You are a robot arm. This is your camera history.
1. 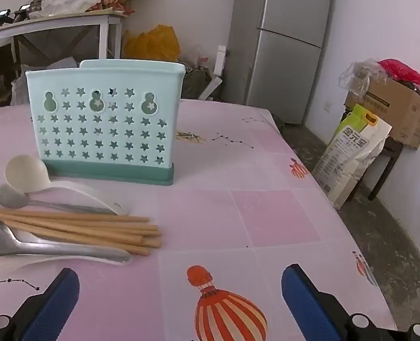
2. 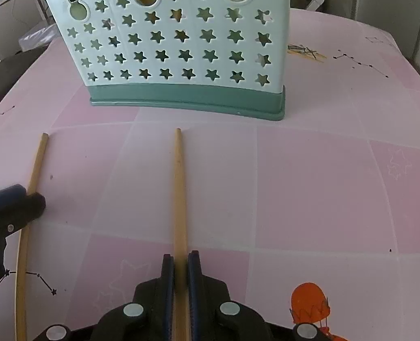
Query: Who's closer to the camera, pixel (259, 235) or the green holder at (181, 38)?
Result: pixel (259, 235)
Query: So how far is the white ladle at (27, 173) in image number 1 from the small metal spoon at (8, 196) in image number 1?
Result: approx. 4.2 cm
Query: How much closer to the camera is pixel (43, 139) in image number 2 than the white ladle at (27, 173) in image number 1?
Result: 5.5 cm
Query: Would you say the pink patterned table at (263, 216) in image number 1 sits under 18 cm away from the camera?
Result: no
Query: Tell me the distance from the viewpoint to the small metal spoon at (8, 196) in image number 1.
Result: approx. 22.3 cm
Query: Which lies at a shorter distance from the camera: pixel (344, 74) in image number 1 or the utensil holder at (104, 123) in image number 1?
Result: the utensil holder at (104, 123) in image number 1
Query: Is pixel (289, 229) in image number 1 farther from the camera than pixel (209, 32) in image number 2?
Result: yes
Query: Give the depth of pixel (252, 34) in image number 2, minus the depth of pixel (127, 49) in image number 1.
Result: -147.5 cm
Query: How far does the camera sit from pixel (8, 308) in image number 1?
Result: approx. 13.0 cm
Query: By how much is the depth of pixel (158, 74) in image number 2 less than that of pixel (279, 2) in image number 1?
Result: 129.1 cm
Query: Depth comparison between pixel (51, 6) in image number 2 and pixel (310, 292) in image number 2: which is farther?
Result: pixel (51, 6) in image number 2
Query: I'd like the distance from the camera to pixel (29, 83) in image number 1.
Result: approx. 21.9 cm
